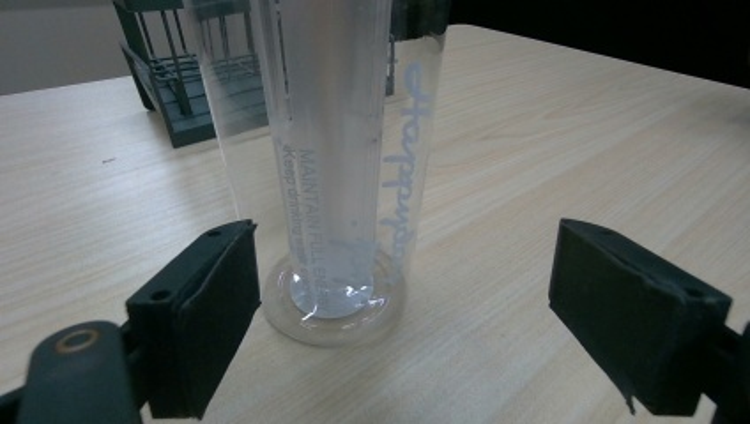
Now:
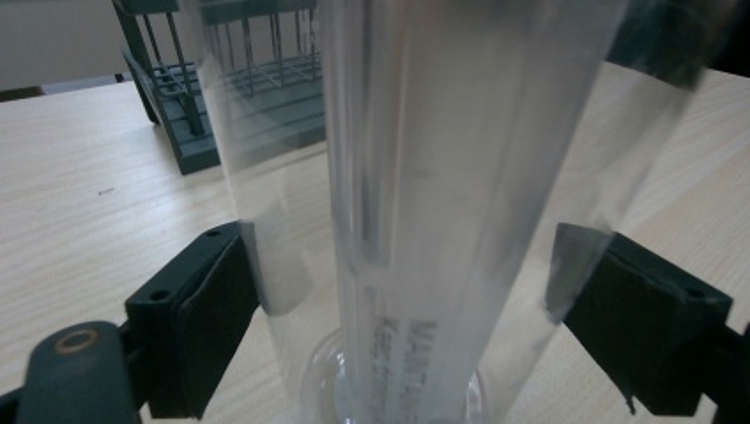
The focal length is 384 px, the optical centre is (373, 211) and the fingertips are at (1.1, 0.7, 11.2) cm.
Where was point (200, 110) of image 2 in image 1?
[190, 95]
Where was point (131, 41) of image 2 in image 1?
[130, 35]
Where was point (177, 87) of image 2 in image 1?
[169, 74]
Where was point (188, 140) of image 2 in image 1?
[178, 119]
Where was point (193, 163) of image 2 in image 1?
[183, 138]
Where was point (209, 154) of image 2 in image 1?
[196, 131]
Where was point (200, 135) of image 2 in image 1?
[189, 115]
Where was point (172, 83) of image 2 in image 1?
[164, 72]
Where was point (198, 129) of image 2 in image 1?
[187, 111]
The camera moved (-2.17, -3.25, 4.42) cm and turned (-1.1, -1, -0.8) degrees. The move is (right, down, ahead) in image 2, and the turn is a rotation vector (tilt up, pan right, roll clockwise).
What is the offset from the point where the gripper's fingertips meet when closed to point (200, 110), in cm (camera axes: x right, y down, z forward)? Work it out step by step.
Same point in image 1: (190, 95)
Lens distortion: small
Corrected for the turn = (190, 95) rotated by (1.1, 1, 0.8) degrees = (199, 85)
Shift in y = 85 − 110 = -25 px
Pixels from centre = 85 − 211 = -126 px
Depth = (focal length × move down − pixels from centre × move ahead) ÷ shift = (384 × (-3.25) − (-126) × 4.42) ÷ (-25) = (-1248 − (-556.92)) ÷ (-25) = -691.08 ÷ (-25) = 27.6 cm
Right of the camera = (x − centre x) × depth ÷ focal length = (200 − 373) × 27.6 ÷ 384 = -12.4 cm
Down from the camera = (y − centre y) × depth ÷ focal length = (110 − 211) × 27.6 ÷ 384 = -7.3 cm
From the fingertips = (right, down, depth) − fingertips = (-12.4, -7.3, 27.6) − (1.1, 0.7, 11.2) = (-13.5, -8.0, 16.4) cm
Between the fingers? no
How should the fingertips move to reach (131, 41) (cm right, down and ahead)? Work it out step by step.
Same point in image 1: (130, 35)
Lens distortion: small, but there's too little parallax to triangulate reliably
Depth by eye ≈ 24.1 cm
Right of the camera ≈ -15.3 cm
Down from the camera ≈ -10.8 cm
From the fingertips = (right, down, depth) − fingertips = (-15.3, -10.8, 24.1) − (1.1, 0.7, 11.2) = (-16.4, -11.5, 12.9) cm
Between the fingers? no
